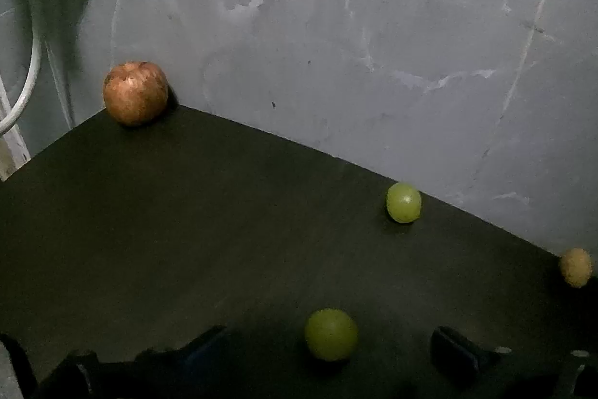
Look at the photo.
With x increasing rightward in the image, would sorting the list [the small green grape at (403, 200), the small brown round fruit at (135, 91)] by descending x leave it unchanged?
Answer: Yes
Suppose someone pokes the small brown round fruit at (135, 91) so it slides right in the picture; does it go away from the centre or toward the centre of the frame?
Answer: Toward the centre
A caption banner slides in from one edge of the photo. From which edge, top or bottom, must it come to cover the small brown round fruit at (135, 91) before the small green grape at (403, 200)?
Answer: Top
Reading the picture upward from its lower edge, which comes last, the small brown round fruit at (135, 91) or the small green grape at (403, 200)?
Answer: The small brown round fruit
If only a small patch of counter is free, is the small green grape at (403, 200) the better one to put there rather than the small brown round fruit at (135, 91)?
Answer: Yes
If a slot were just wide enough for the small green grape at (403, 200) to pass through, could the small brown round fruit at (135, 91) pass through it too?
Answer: No
